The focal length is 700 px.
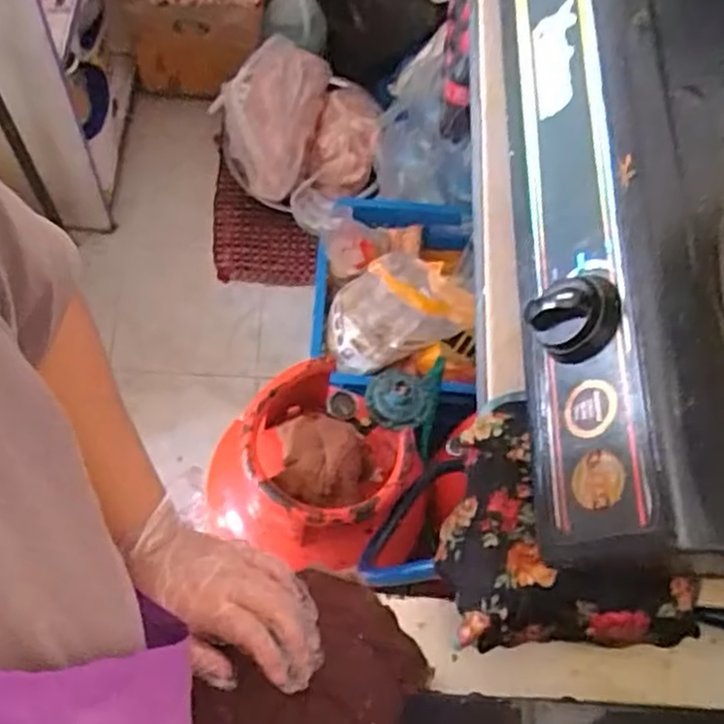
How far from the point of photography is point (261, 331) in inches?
57.84

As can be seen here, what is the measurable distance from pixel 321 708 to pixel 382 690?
42 millimetres

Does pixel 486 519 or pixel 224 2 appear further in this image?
pixel 224 2

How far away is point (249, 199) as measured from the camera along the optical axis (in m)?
1.604

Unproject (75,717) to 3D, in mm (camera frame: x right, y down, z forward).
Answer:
(-89, 111, 201)

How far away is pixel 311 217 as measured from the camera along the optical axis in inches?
43.74

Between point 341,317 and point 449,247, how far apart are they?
329mm

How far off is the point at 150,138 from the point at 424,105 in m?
0.750

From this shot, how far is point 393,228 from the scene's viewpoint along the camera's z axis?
1.290 m

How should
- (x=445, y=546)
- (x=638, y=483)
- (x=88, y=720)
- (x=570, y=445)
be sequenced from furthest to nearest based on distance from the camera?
(x=445, y=546) → (x=570, y=445) → (x=638, y=483) → (x=88, y=720)

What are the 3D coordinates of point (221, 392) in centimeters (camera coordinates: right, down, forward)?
(-29.3, 6.7, 142.7)

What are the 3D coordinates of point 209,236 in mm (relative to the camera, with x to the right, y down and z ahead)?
(-356, -281, 1629)

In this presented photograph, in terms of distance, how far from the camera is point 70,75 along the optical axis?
1.335 metres

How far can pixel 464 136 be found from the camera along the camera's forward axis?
122.4 centimetres

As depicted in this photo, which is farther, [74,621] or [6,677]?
[74,621]

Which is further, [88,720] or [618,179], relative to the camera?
[618,179]

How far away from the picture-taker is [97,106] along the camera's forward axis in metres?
1.412

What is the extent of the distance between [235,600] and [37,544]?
9.75 inches

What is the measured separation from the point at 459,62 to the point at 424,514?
25.95 inches

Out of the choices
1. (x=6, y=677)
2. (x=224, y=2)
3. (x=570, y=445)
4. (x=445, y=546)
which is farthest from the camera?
(x=224, y=2)

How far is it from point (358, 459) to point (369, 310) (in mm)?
317

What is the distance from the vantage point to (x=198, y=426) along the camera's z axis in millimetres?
1408

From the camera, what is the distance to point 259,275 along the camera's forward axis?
1566 millimetres
